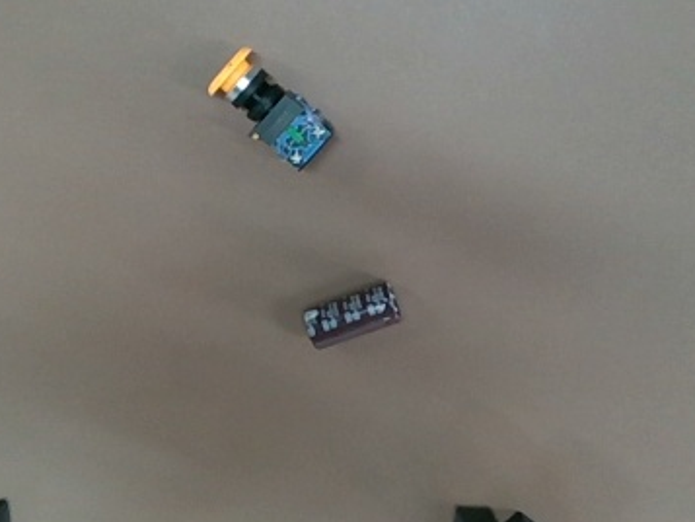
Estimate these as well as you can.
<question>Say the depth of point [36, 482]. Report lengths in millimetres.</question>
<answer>590</answer>
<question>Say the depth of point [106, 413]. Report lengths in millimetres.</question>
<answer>568</answer>
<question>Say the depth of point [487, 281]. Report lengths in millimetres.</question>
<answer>524</answer>
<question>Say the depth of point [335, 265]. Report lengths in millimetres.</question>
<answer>524</answer>
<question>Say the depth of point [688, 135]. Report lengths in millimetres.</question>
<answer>490</answer>
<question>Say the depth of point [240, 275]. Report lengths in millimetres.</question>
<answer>530</answer>
